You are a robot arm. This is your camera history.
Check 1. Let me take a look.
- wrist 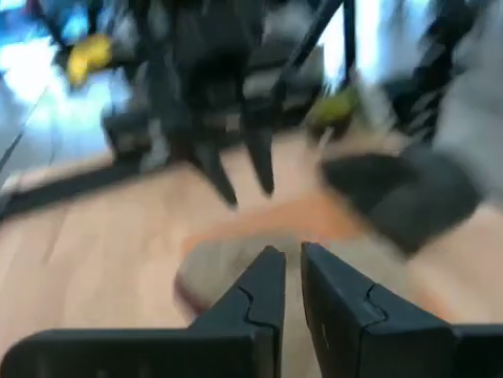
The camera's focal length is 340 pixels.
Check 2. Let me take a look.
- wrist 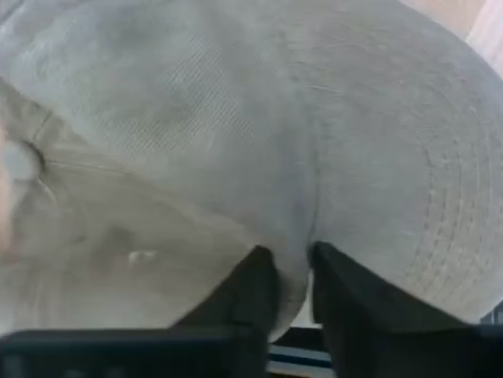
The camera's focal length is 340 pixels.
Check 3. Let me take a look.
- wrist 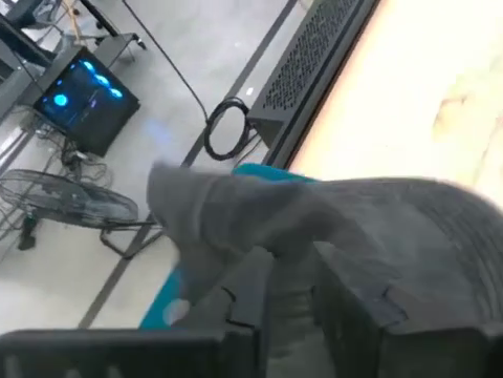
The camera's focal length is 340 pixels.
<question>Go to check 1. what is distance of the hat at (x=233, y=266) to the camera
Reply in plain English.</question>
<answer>I'd estimate 30.0cm.</answer>
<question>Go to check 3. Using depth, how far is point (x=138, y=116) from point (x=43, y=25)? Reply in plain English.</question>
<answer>My estimate is 122.3cm.</answer>
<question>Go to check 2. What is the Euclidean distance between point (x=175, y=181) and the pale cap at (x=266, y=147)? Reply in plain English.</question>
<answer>About 3.3cm.</answer>
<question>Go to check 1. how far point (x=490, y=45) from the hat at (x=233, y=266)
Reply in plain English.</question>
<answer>It's about 374.0cm.</answer>
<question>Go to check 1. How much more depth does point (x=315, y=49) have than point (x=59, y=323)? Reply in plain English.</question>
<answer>It's 22.5cm deeper.</answer>
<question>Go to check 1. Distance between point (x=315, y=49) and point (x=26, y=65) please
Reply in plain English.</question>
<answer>About 547.3cm apart.</answer>
